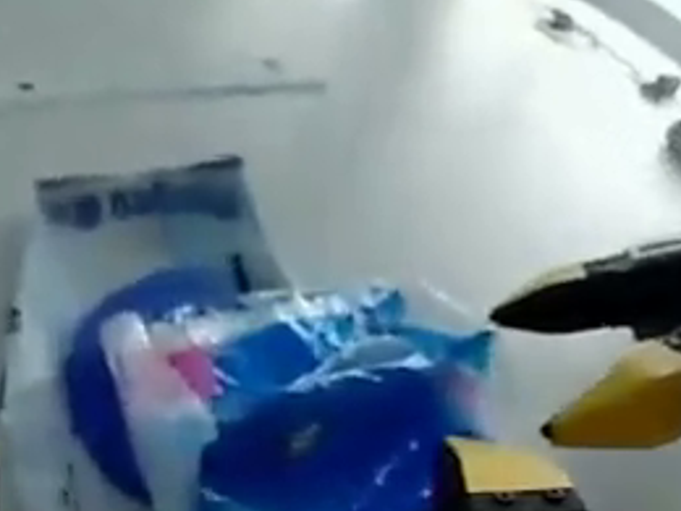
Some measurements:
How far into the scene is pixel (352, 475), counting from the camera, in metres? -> About 0.179 metres.
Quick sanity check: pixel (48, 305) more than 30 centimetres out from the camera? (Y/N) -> N.
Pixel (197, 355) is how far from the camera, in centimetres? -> About 18.3 centimetres.
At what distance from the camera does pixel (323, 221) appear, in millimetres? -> About 303 millimetres.
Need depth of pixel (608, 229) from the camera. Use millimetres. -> About 423 millimetres.
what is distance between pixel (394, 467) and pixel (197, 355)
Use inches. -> About 3.2 inches.
